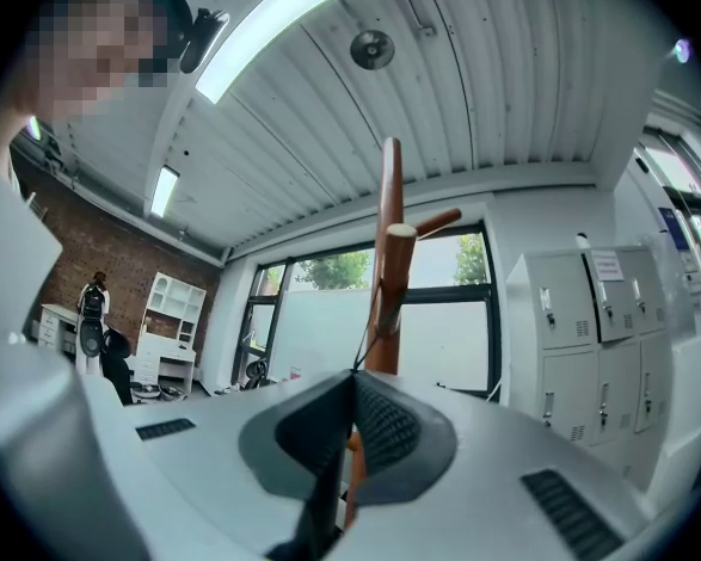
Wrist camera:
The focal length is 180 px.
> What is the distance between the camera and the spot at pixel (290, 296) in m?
~2.52 m.
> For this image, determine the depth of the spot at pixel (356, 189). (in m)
~1.80 m.
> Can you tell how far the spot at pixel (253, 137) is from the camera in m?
~1.28 m.
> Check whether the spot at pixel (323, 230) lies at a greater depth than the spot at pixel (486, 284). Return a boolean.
True
